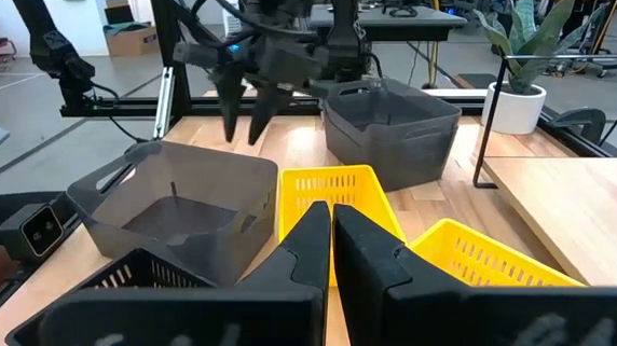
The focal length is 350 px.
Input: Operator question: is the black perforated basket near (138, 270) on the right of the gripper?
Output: no
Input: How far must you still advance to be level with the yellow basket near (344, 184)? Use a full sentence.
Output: Along the gripper's pointing direction, the yellow basket near (344, 184) lies ahead of the fingertips by 29.2 cm.
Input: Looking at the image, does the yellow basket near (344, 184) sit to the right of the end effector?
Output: yes
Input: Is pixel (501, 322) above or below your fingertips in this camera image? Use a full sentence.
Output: Pixel (501, 322) appears below the fingertips in the camera image.
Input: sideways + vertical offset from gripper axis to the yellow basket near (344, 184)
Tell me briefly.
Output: Move the gripper 4.1 cm right and 12.9 cm down.
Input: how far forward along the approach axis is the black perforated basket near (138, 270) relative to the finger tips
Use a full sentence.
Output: Ignoring sideways offset, the black perforated basket near (138, 270) is ahead of the fingertips along the gripper's pointing direction by 15.6 cm.
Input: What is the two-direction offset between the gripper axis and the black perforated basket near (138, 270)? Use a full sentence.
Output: It's 15.5 cm left and 14.8 cm down in the gripper's frame.
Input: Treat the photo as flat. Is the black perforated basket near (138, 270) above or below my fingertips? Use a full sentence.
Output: In the photo, the black perforated basket near (138, 270) is below the fingertips.
